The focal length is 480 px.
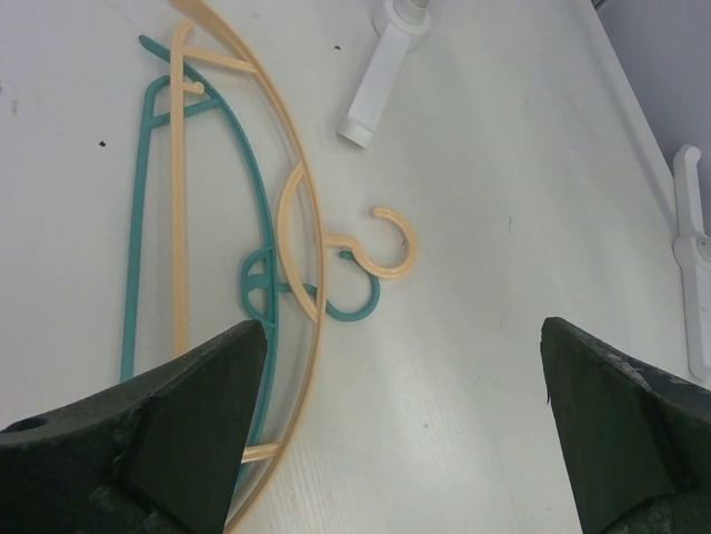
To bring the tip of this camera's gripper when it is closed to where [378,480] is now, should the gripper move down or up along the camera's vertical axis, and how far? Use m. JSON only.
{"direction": "down", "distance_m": 0.139}

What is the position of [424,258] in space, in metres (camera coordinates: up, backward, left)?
(0.008, -0.437, -0.065)

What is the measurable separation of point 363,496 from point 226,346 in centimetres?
27.3

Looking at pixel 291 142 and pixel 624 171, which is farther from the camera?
pixel 624 171

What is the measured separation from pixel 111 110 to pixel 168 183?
0.066m

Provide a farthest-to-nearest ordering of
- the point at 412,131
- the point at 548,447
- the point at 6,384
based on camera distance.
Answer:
the point at 412,131, the point at 548,447, the point at 6,384

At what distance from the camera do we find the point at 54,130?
0.350 metres

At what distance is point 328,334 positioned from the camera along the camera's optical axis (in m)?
0.378

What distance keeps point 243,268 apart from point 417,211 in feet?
0.568

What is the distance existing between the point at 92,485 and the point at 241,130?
14.22 inches

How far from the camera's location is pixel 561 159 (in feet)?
1.867

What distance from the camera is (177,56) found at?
0.385m

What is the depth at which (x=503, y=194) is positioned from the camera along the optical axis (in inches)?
20.00

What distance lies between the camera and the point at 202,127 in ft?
1.293

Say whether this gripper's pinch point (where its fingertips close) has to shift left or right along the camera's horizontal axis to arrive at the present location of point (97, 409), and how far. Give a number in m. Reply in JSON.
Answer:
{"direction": "left", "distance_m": 0.058}

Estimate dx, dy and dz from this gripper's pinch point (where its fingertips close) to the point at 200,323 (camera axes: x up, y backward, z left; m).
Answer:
(-0.020, -0.196, 0.121)

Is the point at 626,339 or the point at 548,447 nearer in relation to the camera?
the point at 548,447

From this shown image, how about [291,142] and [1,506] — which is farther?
[291,142]

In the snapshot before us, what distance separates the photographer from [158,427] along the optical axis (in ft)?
0.291

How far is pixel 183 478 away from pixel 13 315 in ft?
0.877

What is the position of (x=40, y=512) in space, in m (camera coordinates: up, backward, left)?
(-0.030, -0.063, 0.038)

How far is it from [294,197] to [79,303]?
170 millimetres

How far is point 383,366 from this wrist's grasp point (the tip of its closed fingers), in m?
0.246

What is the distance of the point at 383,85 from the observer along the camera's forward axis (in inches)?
18.30

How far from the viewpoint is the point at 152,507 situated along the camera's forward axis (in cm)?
8.7

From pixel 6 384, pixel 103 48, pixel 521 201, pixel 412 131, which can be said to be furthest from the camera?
pixel 521 201

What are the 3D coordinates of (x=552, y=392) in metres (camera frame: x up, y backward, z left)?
(-0.036, -0.132, -0.057)
